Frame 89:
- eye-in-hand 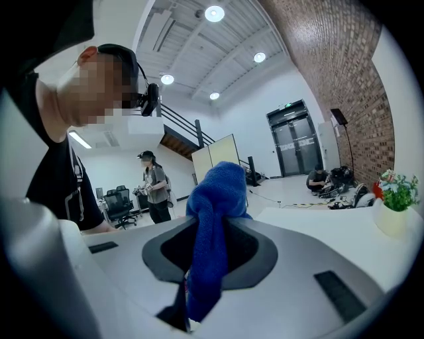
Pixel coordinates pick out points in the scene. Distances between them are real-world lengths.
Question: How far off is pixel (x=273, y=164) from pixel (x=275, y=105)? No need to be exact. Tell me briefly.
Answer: From pixel (x=275, y=105) to pixel (x=273, y=164) it is 3.0 metres.

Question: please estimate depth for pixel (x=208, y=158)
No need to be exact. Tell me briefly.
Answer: Pixel (x=208, y=158) has a depth from the camera of 3.2 metres.

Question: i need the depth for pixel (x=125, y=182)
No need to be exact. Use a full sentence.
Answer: From the viewpoint of this photo, pixel (x=125, y=182) is 3.3 metres away.

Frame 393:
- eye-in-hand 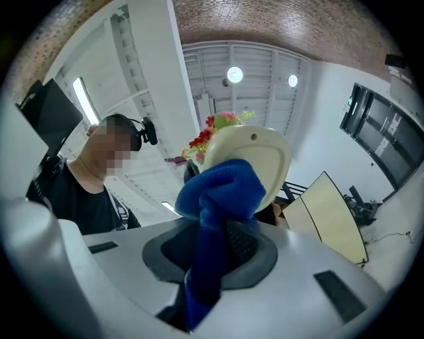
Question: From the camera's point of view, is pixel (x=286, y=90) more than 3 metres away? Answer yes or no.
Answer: yes

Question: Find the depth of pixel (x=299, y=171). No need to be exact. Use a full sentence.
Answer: In this image, the depth of pixel (x=299, y=171) is roughly 4.8 metres.

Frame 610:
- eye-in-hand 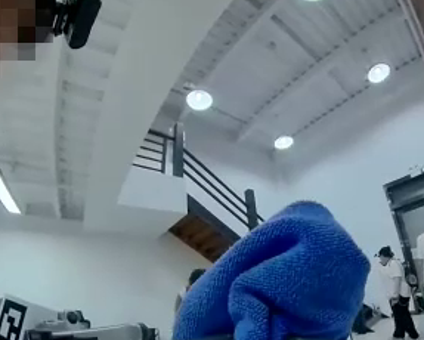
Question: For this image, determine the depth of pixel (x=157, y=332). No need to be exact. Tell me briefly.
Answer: The distance between the lens and pixel (x=157, y=332) is 3.4 metres.

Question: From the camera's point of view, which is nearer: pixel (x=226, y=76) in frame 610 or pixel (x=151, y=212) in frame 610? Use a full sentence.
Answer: For pixel (x=226, y=76) in frame 610 versus pixel (x=151, y=212) in frame 610, closer to the camera is pixel (x=151, y=212) in frame 610.

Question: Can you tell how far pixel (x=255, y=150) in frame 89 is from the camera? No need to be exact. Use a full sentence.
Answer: The distance between the camera and pixel (x=255, y=150) in frame 89 comes out to 5.2 metres.

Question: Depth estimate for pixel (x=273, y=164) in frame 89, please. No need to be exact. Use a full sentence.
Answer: As far as I can tell, pixel (x=273, y=164) in frame 89 is 4.6 metres from the camera.

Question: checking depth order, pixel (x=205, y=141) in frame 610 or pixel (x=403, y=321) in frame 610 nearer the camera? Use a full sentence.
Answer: Out of pixel (x=205, y=141) in frame 610 and pixel (x=403, y=321) in frame 610, closest to the camera is pixel (x=403, y=321) in frame 610.

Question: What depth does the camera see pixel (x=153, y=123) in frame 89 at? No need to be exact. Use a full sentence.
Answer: Pixel (x=153, y=123) in frame 89 lies at roughly 2.9 metres from the camera.

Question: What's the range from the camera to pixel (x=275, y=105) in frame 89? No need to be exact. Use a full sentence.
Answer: The z-distance from the camera to pixel (x=275, y=105) in frame 89 is 4.0 metres.

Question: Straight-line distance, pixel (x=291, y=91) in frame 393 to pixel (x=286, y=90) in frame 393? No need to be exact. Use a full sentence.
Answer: The 3D distance between pixel (x=291, y=91) in frame 393 and pixel (x=286, y=90) in frame 393 comes to 0.4 metres.

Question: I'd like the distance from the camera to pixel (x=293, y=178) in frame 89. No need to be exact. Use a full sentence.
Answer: Along the camera's viewing axis, pixel (x=293, y=178) in frame 89 is 3.7 metres out.

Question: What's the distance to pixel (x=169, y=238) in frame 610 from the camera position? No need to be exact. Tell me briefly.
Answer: Pixel (x=169, y=238) in frame 610 sits 4.9 metres from the camera.

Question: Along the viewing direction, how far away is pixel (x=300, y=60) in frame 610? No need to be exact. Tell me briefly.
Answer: The depth of pixel (x=300, y=60) in frame 610 is 5.2 metres.

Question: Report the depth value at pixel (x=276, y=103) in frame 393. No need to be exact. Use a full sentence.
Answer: The z-distance from the camera to pixel (x=276, y=103) in frame 393 is 4.2 metres.

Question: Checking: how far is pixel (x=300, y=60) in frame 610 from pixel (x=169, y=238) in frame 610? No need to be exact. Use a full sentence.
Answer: Between pixel (x=300, y=60) in frame 610 and pixel (x=169, y=238) in frame 610, the distance is 5.3 metres.

